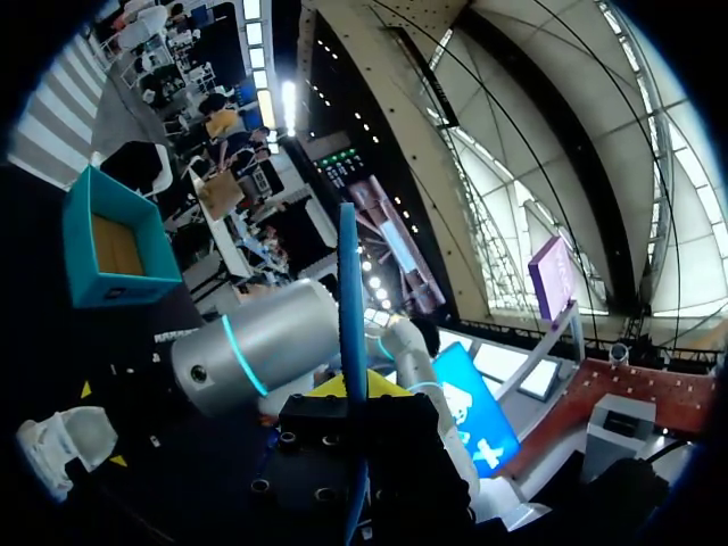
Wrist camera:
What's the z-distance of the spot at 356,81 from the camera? 5283 mm
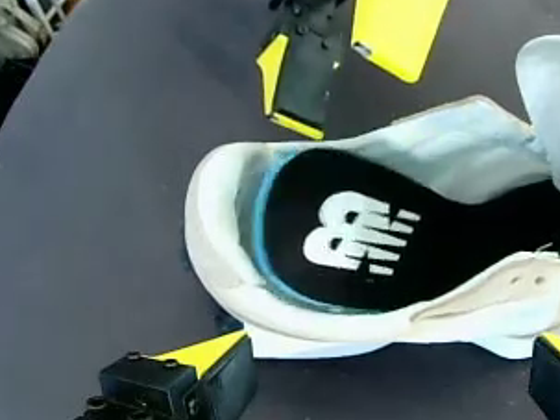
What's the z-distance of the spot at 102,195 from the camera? 275 mm
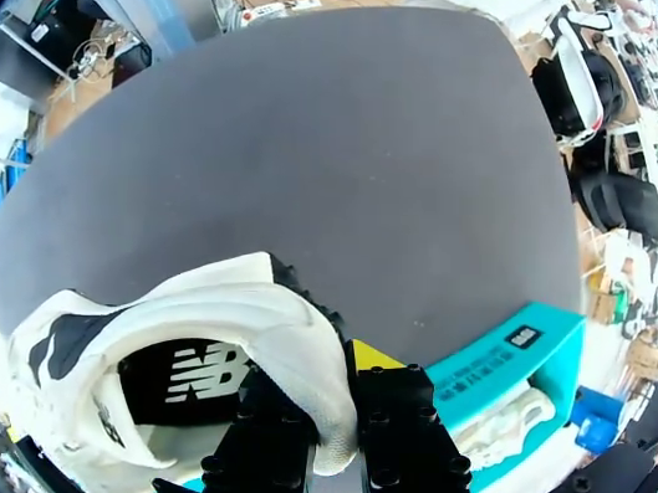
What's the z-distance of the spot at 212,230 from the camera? 331 mm
